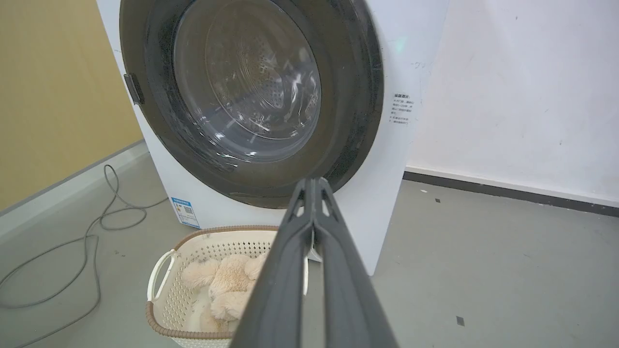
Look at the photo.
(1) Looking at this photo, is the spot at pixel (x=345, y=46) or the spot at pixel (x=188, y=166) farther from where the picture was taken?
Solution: spot at pixel (x=188, y=166)
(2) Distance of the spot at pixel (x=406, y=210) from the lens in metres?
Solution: 0.869
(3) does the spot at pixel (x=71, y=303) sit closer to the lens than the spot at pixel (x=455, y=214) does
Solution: yes
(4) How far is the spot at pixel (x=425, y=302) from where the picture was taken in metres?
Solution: 0.590
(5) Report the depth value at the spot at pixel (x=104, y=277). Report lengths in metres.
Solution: 0.634
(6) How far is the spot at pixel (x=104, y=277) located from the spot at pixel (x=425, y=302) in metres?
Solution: 0.862
